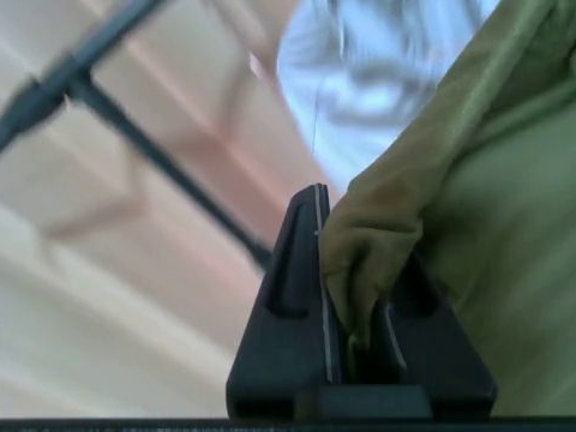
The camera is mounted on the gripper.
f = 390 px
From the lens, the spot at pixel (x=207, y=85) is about 577 millimetres away.
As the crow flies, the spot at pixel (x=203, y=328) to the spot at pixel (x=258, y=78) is 452 millimetres.
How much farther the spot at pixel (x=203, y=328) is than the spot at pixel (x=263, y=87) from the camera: 180 millimetres.
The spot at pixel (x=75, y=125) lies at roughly 547 millimetres from the camera.
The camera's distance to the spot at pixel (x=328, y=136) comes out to 578 millimetres.
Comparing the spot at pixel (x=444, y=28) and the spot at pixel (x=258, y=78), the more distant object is the spot at pixel (x=258, y=78).
